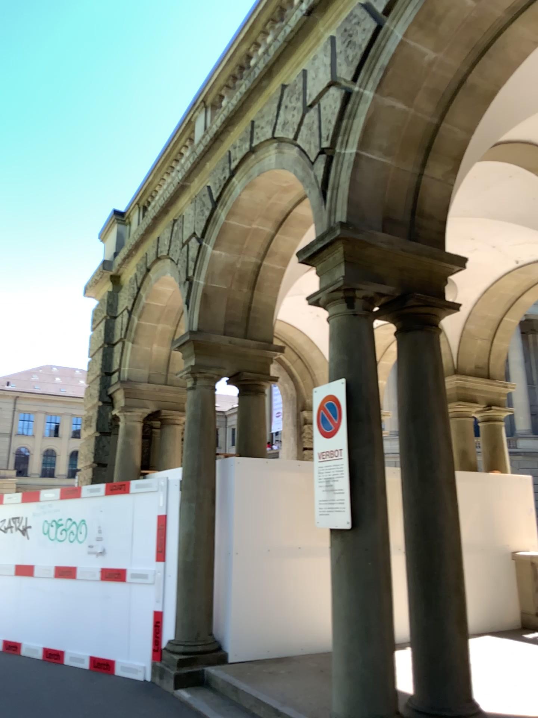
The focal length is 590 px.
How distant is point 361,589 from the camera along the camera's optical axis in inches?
152

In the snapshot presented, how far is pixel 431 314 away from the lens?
4676 mm

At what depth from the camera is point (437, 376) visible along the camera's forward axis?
4625 millimetres

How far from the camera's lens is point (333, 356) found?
438 cm

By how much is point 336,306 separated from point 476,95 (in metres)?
2.06

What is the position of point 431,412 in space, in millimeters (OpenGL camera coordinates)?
(1225, -419, -4512)

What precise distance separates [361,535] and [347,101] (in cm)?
323

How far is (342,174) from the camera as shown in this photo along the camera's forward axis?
15.0 ft

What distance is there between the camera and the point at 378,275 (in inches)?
182

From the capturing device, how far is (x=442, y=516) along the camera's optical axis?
4.27 m

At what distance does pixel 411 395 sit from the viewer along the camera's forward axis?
15.2ft

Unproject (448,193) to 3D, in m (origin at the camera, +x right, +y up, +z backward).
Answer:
(1.49, 1.36, -4.96)

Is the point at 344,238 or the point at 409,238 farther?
the point at 409,238

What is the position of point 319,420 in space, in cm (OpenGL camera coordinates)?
(35, -45, -421)

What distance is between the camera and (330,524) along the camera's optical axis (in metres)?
4.00

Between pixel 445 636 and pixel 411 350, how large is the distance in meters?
2.06

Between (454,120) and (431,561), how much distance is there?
11.2ft

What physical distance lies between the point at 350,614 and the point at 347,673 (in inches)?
14.2

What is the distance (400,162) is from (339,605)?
333 centimetres

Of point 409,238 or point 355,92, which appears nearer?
point 355,92
